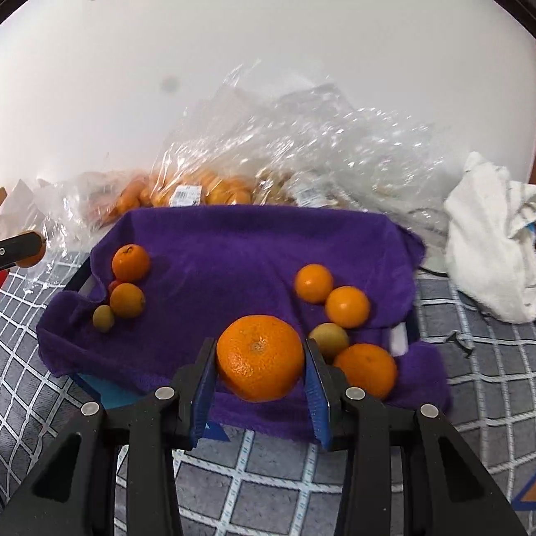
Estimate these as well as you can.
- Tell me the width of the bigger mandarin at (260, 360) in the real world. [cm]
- 3.7 cm
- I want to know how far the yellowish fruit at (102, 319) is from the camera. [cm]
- 20.0 cm
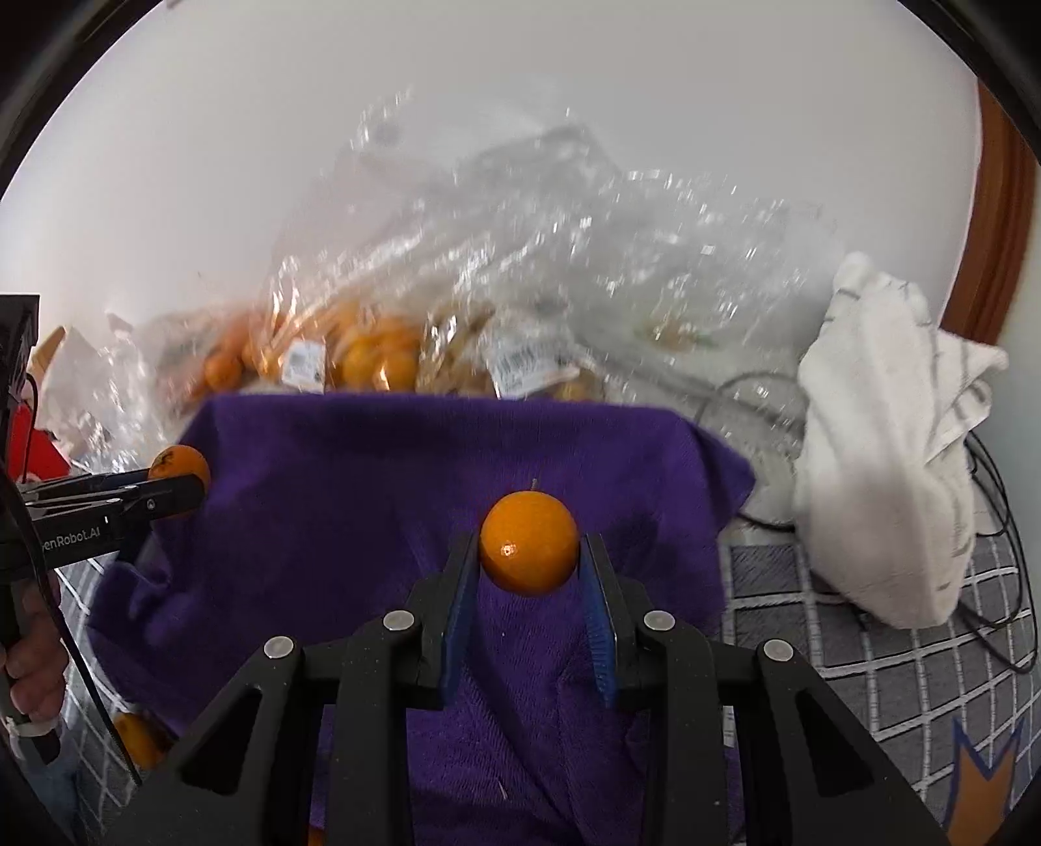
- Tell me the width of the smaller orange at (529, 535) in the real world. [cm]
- 2.9 cm
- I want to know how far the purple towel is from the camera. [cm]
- 21.0 cm
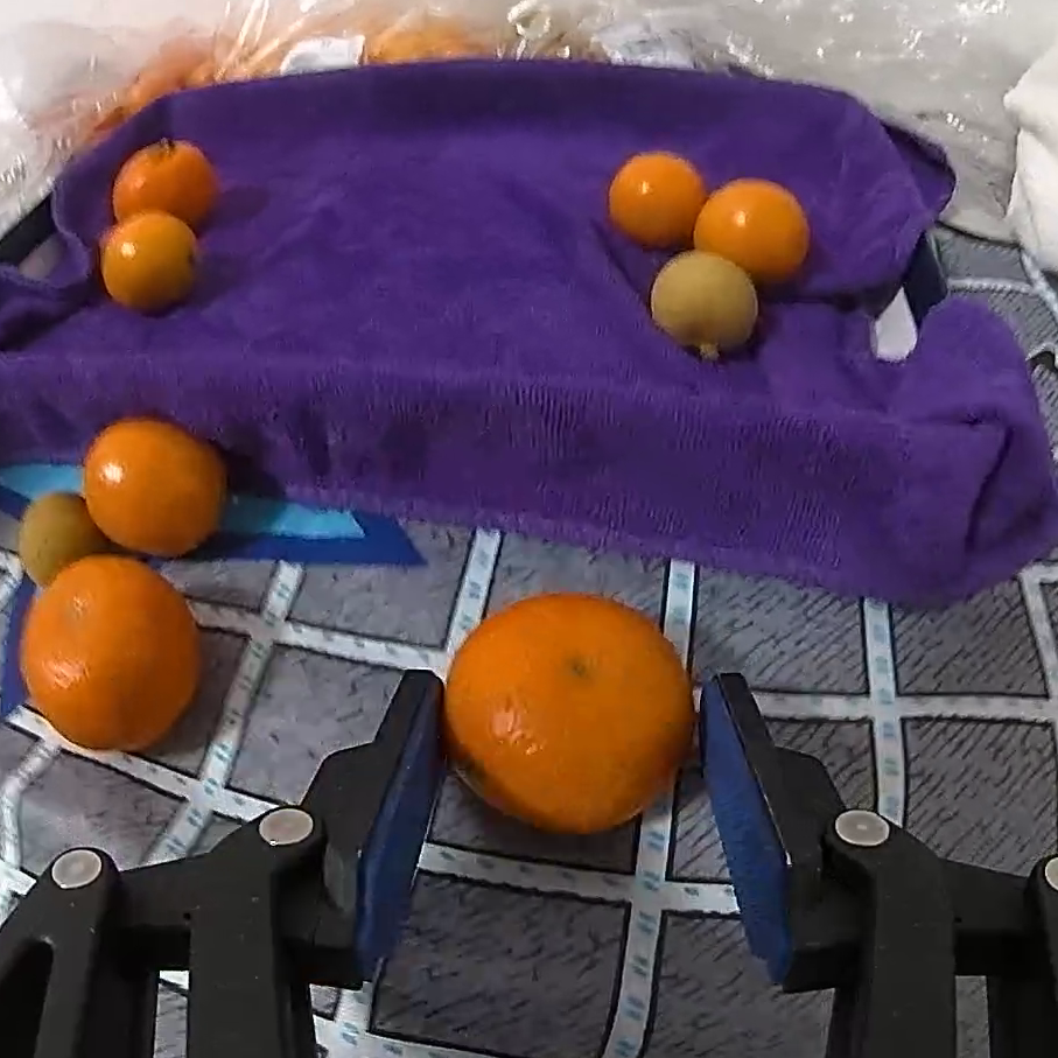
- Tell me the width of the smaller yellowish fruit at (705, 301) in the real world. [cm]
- 2.9 cm
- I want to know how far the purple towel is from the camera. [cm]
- 19.9 cm
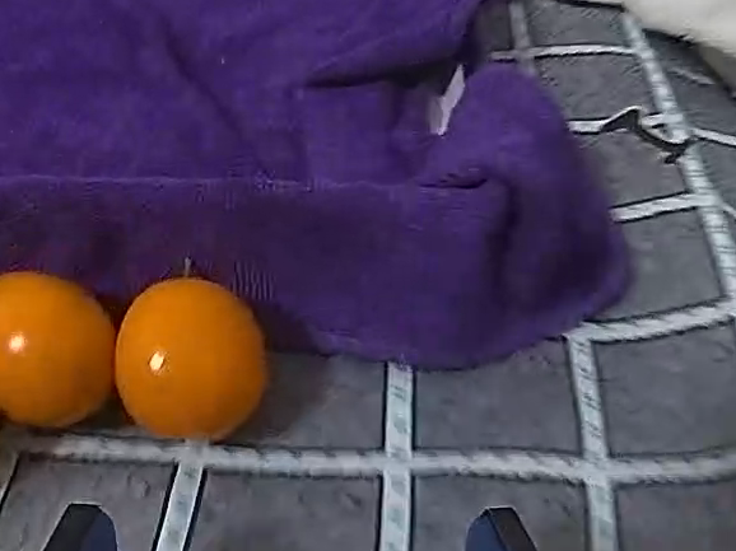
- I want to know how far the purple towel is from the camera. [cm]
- 24.0 cm
